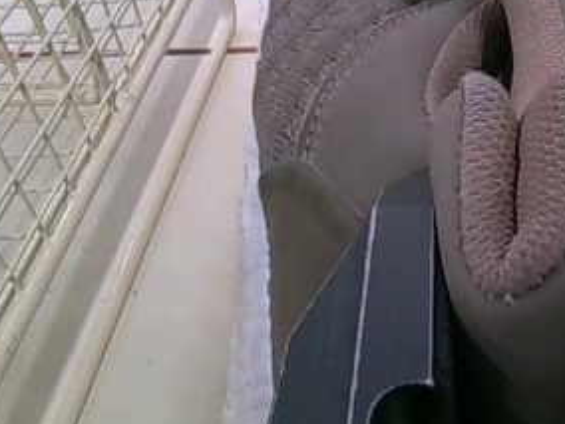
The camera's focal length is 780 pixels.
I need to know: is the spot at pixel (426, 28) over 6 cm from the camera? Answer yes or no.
yes
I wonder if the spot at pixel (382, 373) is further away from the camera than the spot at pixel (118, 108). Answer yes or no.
no
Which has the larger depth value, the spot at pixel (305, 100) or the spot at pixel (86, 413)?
spot at pixel (86, 413)
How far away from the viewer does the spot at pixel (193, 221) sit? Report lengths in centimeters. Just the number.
20.5
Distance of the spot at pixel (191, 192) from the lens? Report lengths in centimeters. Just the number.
21.2
